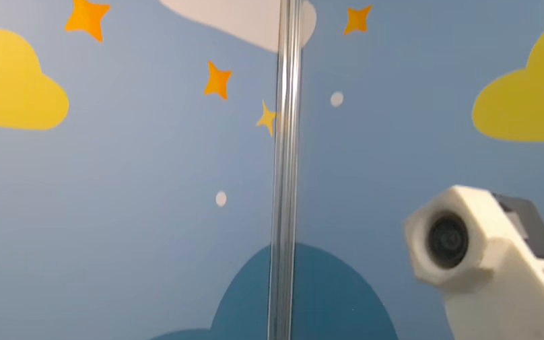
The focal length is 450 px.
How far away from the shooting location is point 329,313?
85.4 cm

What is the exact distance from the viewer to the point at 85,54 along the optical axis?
59.0 centimetres

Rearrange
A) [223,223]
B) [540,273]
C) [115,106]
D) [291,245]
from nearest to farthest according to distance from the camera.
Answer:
[540,273] → [115,106] → [223,223] → [291,245]

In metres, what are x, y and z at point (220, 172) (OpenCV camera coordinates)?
(-0.098, 0.009, 0.796)

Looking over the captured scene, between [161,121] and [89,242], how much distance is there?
0.20 m

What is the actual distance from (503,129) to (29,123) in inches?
25.91

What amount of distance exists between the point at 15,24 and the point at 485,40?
66.2cm

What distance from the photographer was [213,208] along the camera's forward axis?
0.78m

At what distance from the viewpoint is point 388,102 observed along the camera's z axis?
816mm

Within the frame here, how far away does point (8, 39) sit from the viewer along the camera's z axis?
0.51 meters

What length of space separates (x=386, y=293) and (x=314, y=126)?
0.31 meters

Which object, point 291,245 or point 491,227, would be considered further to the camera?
point 291,245

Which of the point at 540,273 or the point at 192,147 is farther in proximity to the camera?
the point at 192,147

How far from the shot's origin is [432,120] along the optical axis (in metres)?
0.77

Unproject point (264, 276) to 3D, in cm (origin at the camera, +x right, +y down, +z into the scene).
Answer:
(-2.2, 20.1, 89.6)

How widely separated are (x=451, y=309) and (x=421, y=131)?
0.63 meters

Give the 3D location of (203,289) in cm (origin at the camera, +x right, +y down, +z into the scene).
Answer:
(-12.5, 19.7, 77.1)

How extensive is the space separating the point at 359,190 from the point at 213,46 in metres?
0.35

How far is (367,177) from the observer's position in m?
0.83

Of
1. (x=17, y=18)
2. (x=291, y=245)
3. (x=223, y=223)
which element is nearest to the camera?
(x=17, y=18)

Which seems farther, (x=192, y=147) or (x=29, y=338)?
(x=192, y=147)

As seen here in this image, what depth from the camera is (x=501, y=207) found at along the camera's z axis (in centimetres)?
19.1

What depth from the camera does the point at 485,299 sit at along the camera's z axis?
178 millimetres
